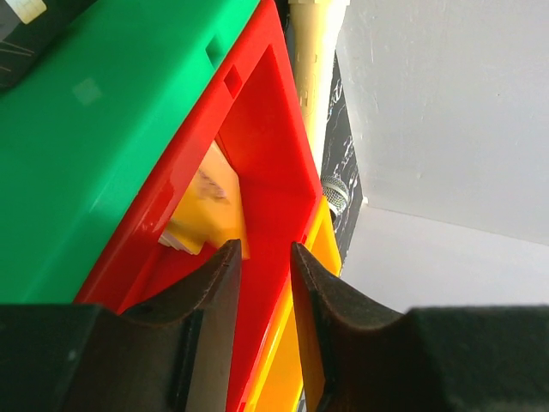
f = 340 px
Prompt: Which is closest to the camera between pixel 393,119 and pixel 99,206?
Response: pixel 99,206

Prompt: How much distance separates the camera from pixel 264,109? [centimetres]
Response: 14.0 centimetres

Prompt: Given 5 centimetres, is pixel 302,341 nearer the camera than that?
Response: no

Prompt: What's the camera's distance to pixel 319,251? [centimetres]
Response: 24.9 centimetres

Prompt: depth of pixel 70,104
[centimetres]
Response: 8.0 centimetres

Prompt: In this photo, does pixel 407,298 lie less than 34 centimetres from the point the shot was taken from?
Response: no

Prompt: Determine the distance from pixel 70,104 to pixel 319,251. [centimetres]
Response: 19.8 centimetres

